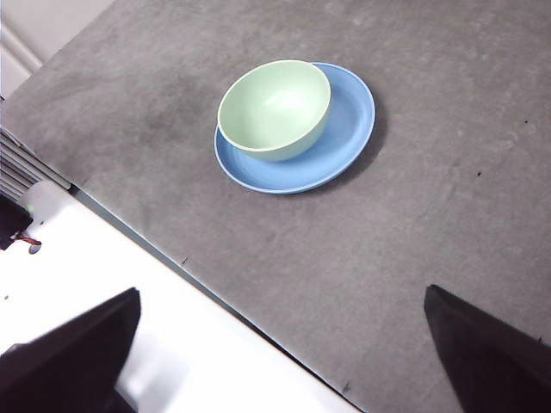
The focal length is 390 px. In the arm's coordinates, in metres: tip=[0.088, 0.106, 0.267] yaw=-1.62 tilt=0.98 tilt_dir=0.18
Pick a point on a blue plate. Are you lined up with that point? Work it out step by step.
Blue plate: pixel (345, 129)
Where the gripper would land, going straight down: (375, 398)
Error right in the picture ≈ 0.001 m
Error up in the picture ≈ 0.286 m
Picture right, in the arm's axes = (cos(yaw), sin(yaw)) = (cos(-1.62), sin(-1.62)) = (-0.049, -0.999)
Picture up, in the arm's axes = (-sin(yaw), cos(yaw)) = (0.999, -0.049)
Move = error right × picture right + error up × picture up = 0.001 × (-0.049, -0.999) + 0.286 × (0.999, -0.049) = (0.286, -0.015) m
Target = tip + move = (0.088, 0.106) + (0.286, -0.015) = (0.374, 0.091) m
Distance to move = √(0.286² + (-0.015)²) = 0.286 m
Lined up (within 0.02 m)? 0.286 ≥ 0.02, so no
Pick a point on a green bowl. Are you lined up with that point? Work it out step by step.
Green bowl: pixel (274, 108)
Where the gripper would land, going straight down: (375, 398)
Error right in the picture ≈ -0.085 m
Error up in the picture ≈ 0.333 m
Picture right, in the arm's axes = (cos(yaw), sin(yaw)) = (cos(-1.62), sin(-1.62)) = (-0.049, -0.999)
Picture up, in the arm's axes = (-sin(yaw), cos(yaw)) = (0.999, -0.049)
Move = error right × picture right + error up × picture up = -0.085 × (-0.049, -0.999) + 0.333 × (0.999, -0.049) = (0.337, 0.069) m
Target = tip + move = (0.088, 0.106) + (0.337, 0.069) = (0.425, 0.175) m
Distance to move = √(0.337² + 0.069²) = 0.344 m
Lined up (within 0.02 m)? 0.344 ≥ 0.02, so no
